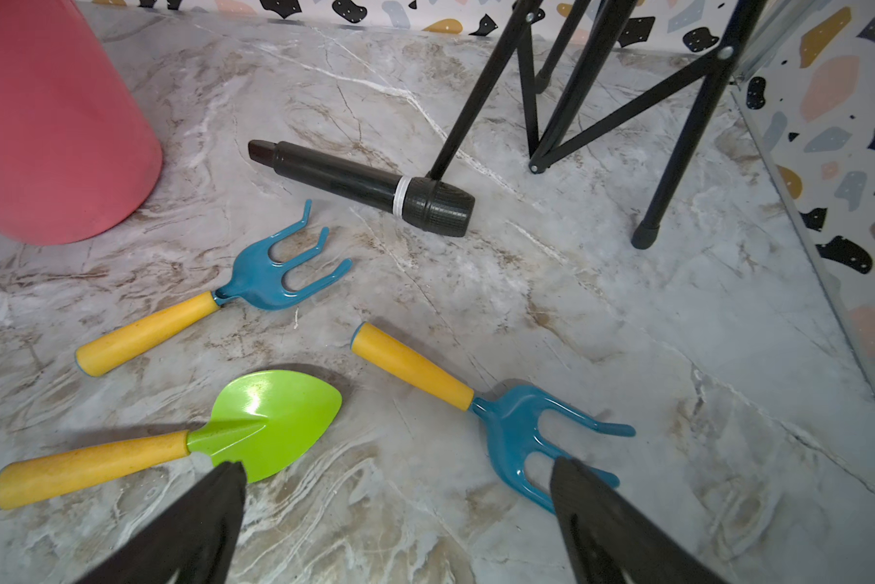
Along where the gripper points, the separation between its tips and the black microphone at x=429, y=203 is 226 millimeters.
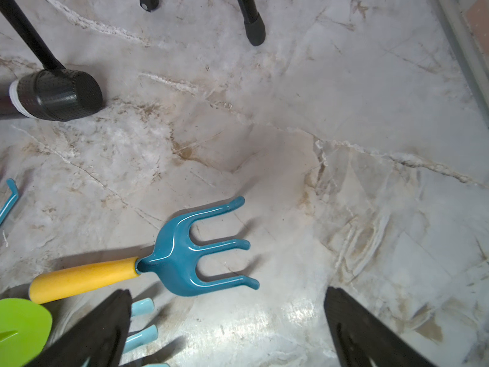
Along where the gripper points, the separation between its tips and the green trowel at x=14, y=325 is 64 millimeters.
